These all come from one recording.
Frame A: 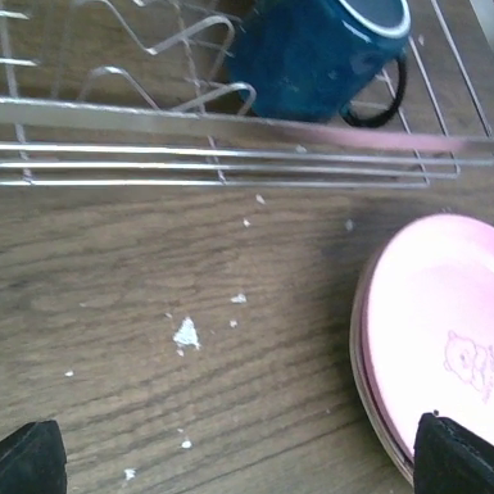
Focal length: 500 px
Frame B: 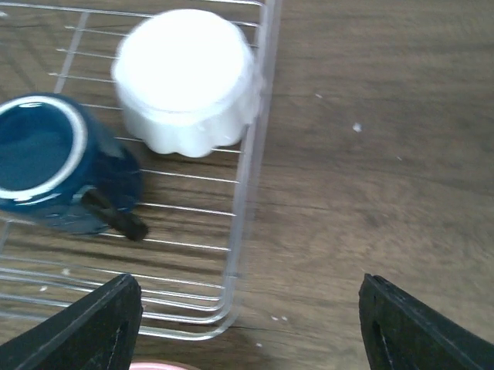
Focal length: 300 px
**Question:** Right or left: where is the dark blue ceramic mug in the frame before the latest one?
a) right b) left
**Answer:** a)

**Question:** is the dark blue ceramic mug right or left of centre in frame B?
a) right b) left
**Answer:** b)

